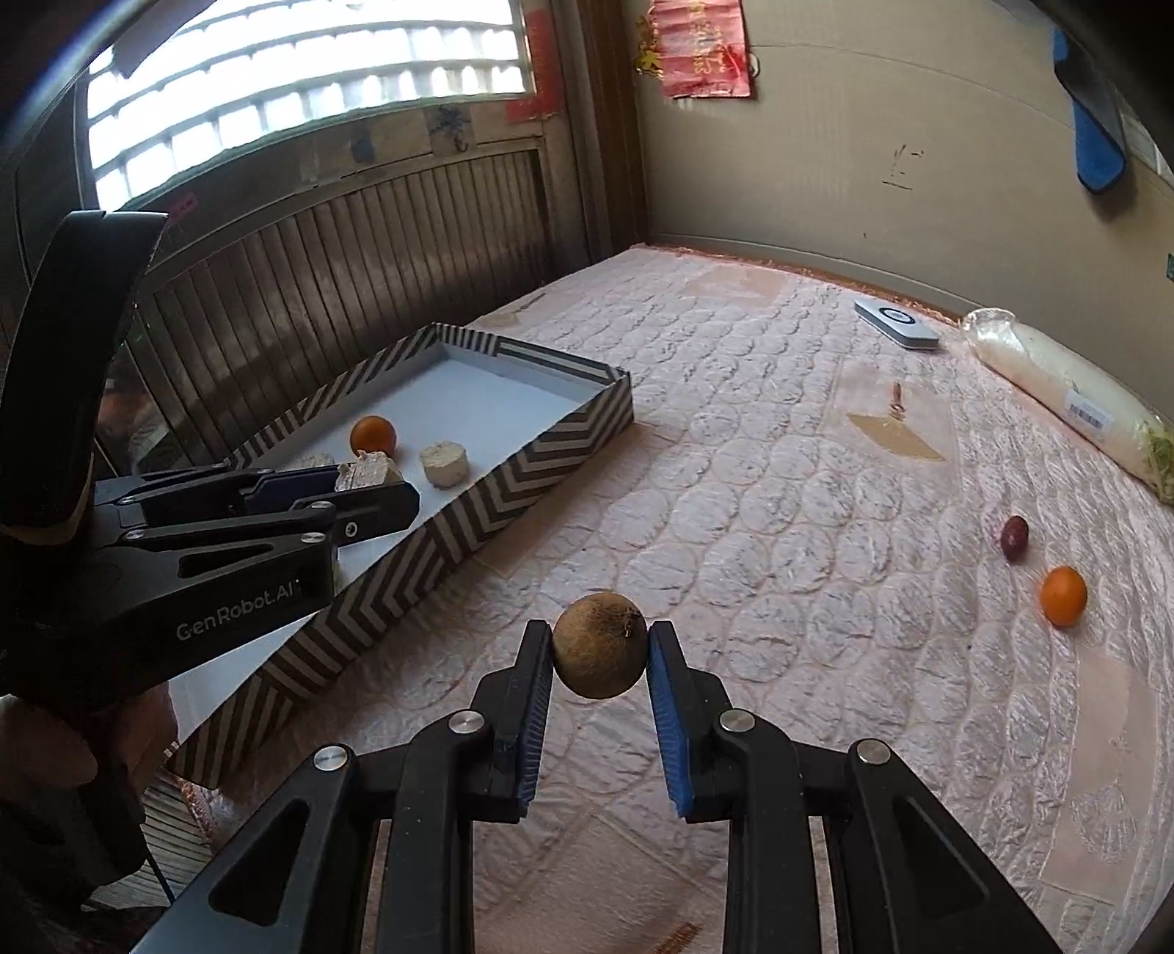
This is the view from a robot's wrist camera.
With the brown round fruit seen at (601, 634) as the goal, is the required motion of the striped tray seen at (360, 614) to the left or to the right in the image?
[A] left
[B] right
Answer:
[B]
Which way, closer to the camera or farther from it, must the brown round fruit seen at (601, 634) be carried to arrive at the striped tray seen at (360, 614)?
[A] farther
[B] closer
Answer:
[A]
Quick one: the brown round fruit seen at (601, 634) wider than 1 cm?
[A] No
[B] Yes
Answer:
[B]
